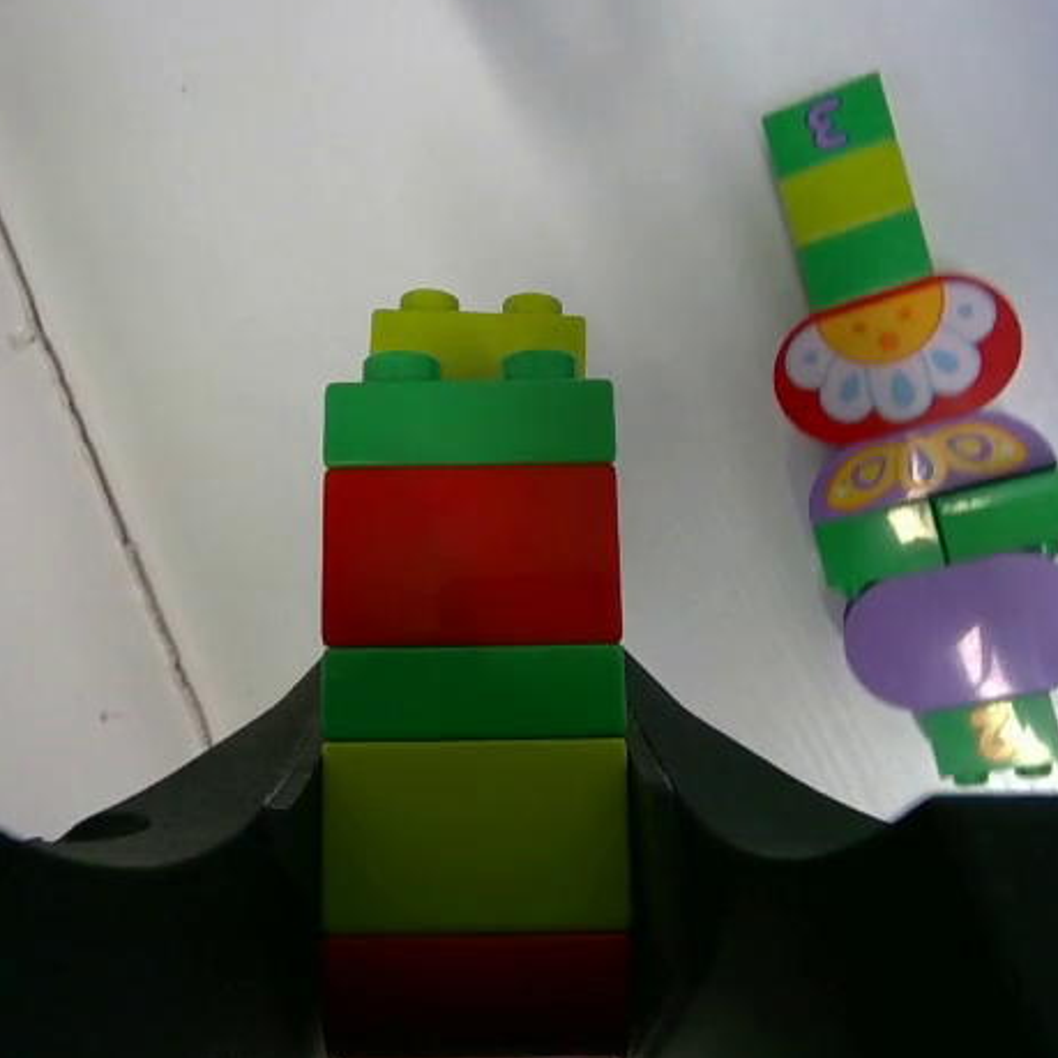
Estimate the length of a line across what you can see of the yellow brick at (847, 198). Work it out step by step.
True size ≈ 1.8 cm
Endpoints: (834, 161), (857, 223)
Size in the image = √((857 − 834)² + (223 − 161)²) = 66 px
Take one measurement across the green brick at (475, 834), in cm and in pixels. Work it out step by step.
True size ≈ 1.9 cm
Endpoints: (475, 743), (475, 932)
Size in the image = 932 − 743 = 189 px
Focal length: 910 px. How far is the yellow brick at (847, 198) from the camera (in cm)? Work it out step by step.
Depth = focal length × true size / size in the image = 910 × 1.8 / 66 = 24.8 cm
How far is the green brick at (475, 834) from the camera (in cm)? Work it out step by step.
Depth = focal length × true size / size in the image = 910 × 1.9 / 189 = 9.1 cm
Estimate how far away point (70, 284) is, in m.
0.38
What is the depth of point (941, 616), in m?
0.24
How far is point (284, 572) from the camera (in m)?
0.35
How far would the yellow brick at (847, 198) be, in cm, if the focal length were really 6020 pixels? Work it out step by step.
Depth = focal length × true size / size in the image = 6020 × 1.8 / 66 = 164.2 cm
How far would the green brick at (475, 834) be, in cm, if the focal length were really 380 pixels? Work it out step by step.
Depth = focal length × true size / size in the image = 380 × 1.9 / 189 = 3.8 cm
